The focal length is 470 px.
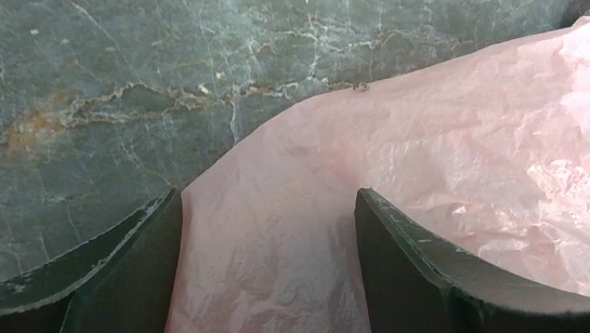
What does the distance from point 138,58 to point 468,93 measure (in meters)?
0.118

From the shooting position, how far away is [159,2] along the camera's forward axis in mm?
137

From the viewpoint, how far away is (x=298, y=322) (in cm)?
14.4

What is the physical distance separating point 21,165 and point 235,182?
0.062m

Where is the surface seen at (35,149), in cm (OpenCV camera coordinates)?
(-7.2, -0.5, 12.6)

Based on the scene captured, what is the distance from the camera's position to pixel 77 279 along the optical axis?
0.079 meters

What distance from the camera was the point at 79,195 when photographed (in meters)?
0.135

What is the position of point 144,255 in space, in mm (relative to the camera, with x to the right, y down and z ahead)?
(-33, 19, 102)

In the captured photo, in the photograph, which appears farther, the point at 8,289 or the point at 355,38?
the point at 355,38

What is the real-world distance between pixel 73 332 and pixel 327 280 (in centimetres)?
9.2

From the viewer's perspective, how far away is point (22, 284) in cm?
7.7

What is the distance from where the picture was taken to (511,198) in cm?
16.2

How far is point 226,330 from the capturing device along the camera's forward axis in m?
0.142

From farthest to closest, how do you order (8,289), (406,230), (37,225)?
(37,225) → (406,230) → (8,289)

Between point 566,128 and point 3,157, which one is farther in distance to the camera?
point 566,128

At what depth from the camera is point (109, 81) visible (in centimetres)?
13.3

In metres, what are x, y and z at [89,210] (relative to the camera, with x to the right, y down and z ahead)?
(-0.061, 0.013, 0.138)

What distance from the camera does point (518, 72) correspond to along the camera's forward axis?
0.592 ft

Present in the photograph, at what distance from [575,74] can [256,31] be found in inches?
4.88

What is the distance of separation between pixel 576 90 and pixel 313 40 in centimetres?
10.2

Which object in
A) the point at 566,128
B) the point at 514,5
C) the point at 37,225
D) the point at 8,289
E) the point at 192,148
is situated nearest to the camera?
the point at 8,289

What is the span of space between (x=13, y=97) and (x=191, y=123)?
51 millimetres

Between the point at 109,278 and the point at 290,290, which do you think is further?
the point at 290,290
